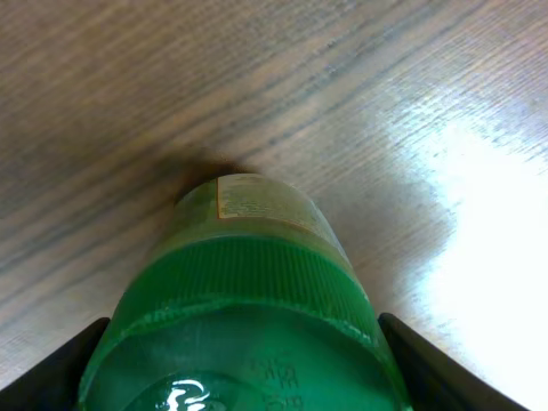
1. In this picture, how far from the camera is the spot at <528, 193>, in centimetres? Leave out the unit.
18.7
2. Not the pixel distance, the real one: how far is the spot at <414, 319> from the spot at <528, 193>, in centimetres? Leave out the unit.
8.2
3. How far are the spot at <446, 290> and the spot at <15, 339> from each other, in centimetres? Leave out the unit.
20.0
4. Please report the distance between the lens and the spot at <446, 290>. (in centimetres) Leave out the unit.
19.5
